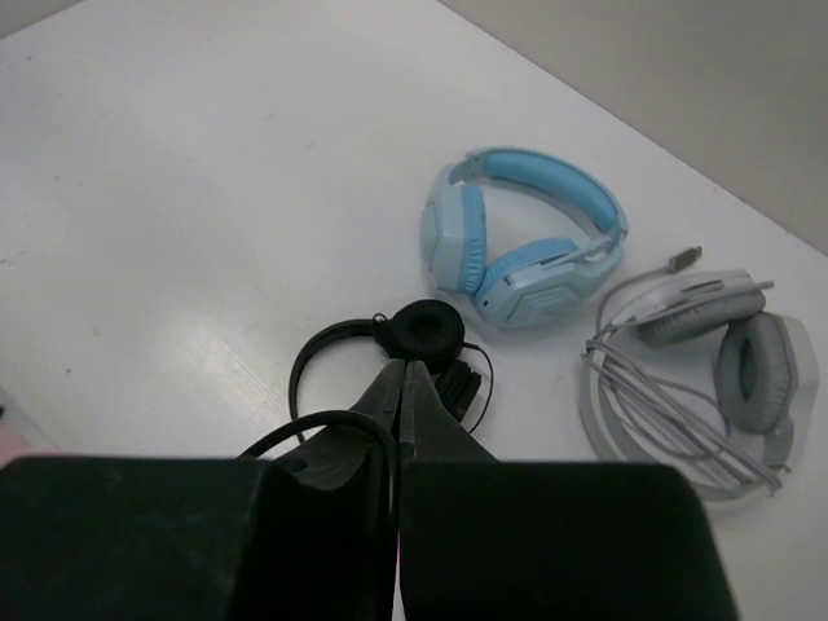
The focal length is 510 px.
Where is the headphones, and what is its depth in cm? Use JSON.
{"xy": [538, 281], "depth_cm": 43.4}
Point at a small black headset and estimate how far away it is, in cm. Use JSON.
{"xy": [427, 330], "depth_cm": 45.9}
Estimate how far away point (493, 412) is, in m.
0.474
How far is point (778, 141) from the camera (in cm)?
55.4
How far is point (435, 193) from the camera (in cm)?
47.8
